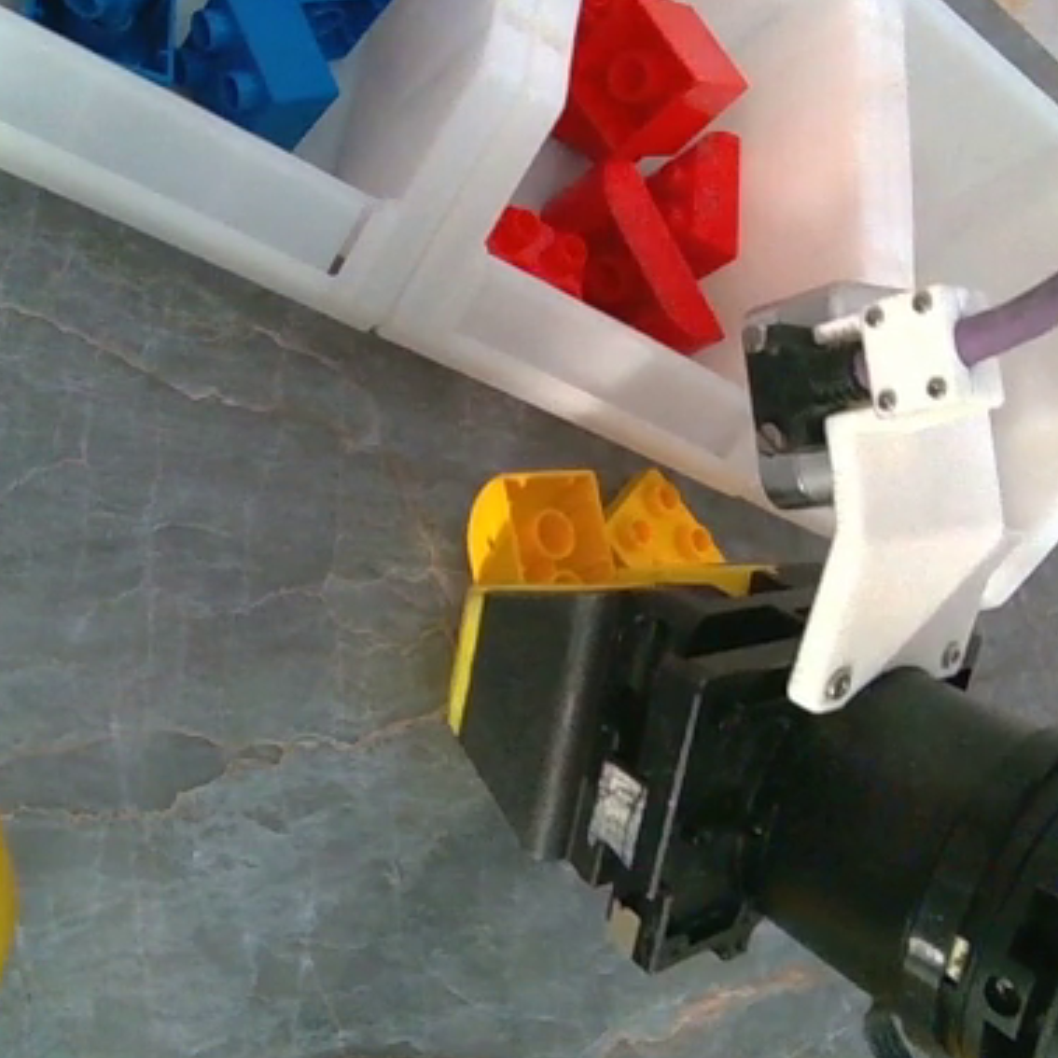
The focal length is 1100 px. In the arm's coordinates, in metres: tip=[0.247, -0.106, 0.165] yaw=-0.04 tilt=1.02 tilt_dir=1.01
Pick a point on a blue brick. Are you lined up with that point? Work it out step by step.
Blue brick: at (250, 60)
Spot straight below the gripper: (45, 876)
Error right in the picture ≈ 0.010 m
Error up in the picture ≈ 0.176 m
Picture right, in the arm's axes = (cos(yaw), sin(yaw)) = (cos(-0.04), sin(-0.04)) = (0.999, -0.040)
Picture up, in the arm's axes = (-sin(yaw), cos(yaw)) = (0.040, 0.999)
Move = error right × picture right + error up × picture up = 0.010 × (0.999, -0.040) + 0.176 × (0.040, 0.999) = (0.017, 0.175) m
Target = tip + move = (0.247, -0.106) + (0.017, 0.175) = (0.264, 0.069) m
Length of the move = √(0.017² + 0.175²) = 0.176 m
Lined up (within 0.02 m)? 0.176 ≥ 0.02, so no
